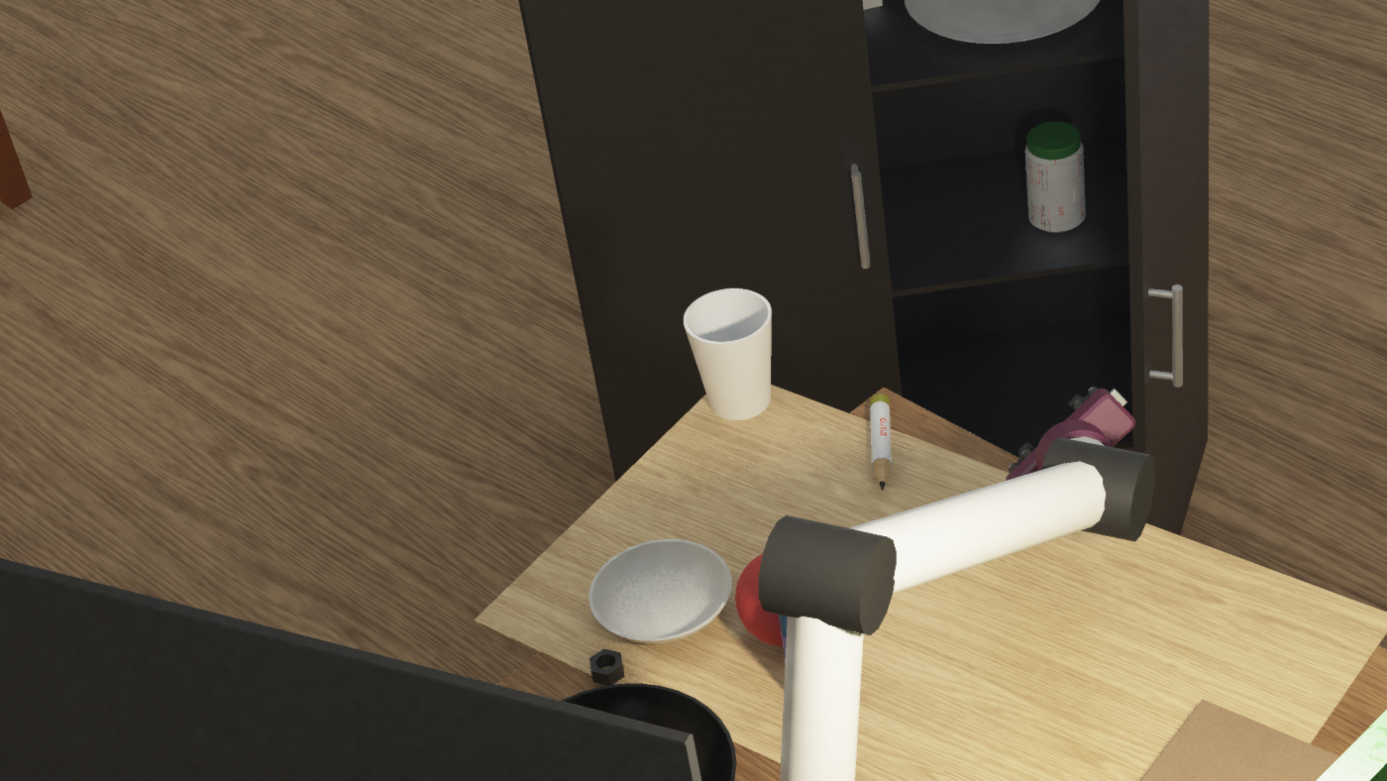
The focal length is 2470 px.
Query: Looking at this photo, what's the depth of point 671,388? Tell me briefly.
Result: 10.1 ft.
Query: Work out how far the nut at 605,661 is from the camera's viewpoint. Answer in a sentence.
Result: The depth is 6.6 ft.
Query: Kindly provide the distance between the bowl at 660,591 and the nut at 605,661. Answer in a sentence.
Result: That's roughly 0.3 ft.
Query: Check whether the distance from the camera to the marker at 881,436 exceeds 5 ft. Write 1 for yes and 0 for no.
Result: 1
Query: How far from the camera would you say the cup at 732,350 is? Tell me briefly.
Result: Close to 7.1 ft.
Query: Checking: how far is point 679,407 from my camera right now? Answer in a sentence.
Result: It's 10.1 ft away.
Query: Determine whether the bowl at 660,591 is positioned at a distance of less than 3 ft from the camera. Write 1 for yes and 0 for no.
Result: 0
